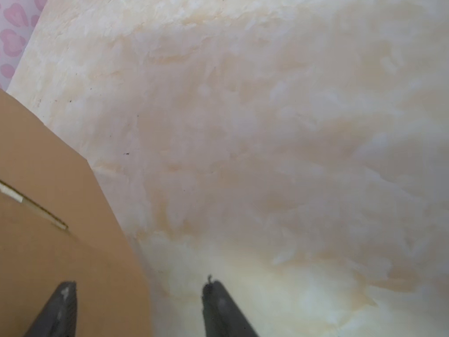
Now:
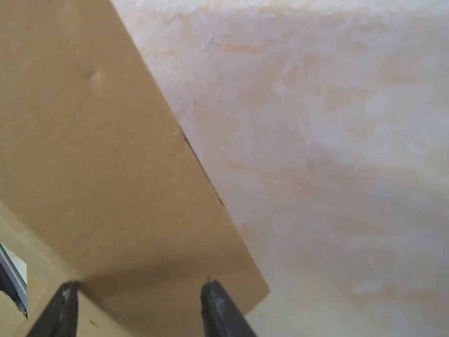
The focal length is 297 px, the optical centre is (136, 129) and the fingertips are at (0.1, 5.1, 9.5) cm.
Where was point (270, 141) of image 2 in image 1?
[200, 140]
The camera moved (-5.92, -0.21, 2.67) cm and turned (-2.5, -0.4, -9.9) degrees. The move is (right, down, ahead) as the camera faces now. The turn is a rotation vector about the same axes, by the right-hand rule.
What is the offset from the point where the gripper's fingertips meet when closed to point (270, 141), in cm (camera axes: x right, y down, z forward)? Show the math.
Match in image 1: (200, 140)
Lens distortion: small
With the camera's turn undone = (200, 140) rotated by (2.5, 0.4, 9.9) degrees = (200, 138)
Parallax in x = 200 − 270 = -70 px
Pixels from centre = 200 − 136 = 64 px
Depth = (focal length × move right − pixels from centre × move ahead) ÷ parallax = (297 × (-5.92) − 64 × 2.67) ÷ (-70) = (-1758.24 − 170.88) ÷ (-70) = -1929.12 ÷ (-70) = 27.6 cm
Right of the camera = (x − centre x) × depth ÷ focal length = (270 − 136) × 27.6 ÷ 297 = 12.5 cm
Down from the camera = (y − centre y) × depth ÷ focal length = (141 − 129) × 27.6 ÷ 297 = 1.1 cm
From the fingertips = (right, down, depth) − fingertips = (12.5, 1.1, 27.6) − (0.1, 5.1, 9.5) = (12.4, -4.0, 18.1) cm
Would closing now pinch that exact spot? no
